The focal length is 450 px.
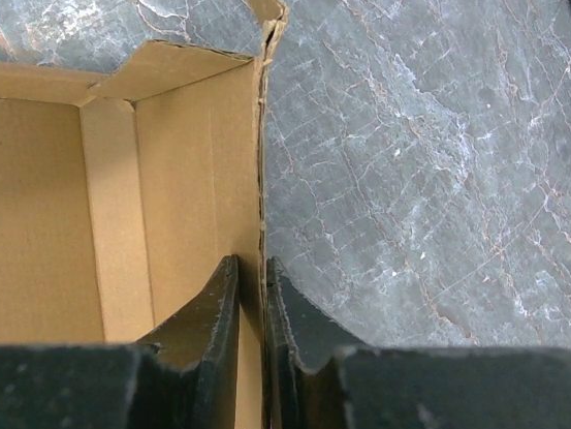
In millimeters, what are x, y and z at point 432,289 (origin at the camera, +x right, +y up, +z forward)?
(101, -52, 315)

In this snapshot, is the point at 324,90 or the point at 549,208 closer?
the point at 324,90

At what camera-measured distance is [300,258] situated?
28.0cm

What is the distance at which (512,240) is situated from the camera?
0.330 meters

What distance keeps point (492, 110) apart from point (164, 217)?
0.757 ft

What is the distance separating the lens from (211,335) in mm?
82

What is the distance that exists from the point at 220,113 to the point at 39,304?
0.142 meters

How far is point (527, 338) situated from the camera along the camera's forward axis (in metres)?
0.350

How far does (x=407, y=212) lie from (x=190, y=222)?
6.66 inches

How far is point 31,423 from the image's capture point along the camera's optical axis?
0.029 metres

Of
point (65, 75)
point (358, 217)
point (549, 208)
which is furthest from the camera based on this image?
point (549, 208)

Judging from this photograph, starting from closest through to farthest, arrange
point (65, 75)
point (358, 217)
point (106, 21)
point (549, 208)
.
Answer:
point (65, 75) → point (106, 21) → point (358, 217) → point (549, 208)

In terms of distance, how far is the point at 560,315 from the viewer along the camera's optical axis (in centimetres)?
35.7

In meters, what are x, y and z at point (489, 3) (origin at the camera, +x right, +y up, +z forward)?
(0.131, 0.136, 0.294)

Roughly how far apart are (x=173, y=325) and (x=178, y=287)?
0.119 meters

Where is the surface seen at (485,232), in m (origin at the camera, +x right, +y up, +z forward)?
(0.140, -0.012, 0.322)

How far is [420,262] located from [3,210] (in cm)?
25.0

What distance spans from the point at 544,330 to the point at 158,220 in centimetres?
30.8

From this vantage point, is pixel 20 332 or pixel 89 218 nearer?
pixel 20 332

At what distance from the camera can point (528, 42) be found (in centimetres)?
30.8

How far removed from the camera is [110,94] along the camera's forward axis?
0.689ft

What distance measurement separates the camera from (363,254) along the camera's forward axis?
0.964 ft

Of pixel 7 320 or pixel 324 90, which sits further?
pixel 324 90
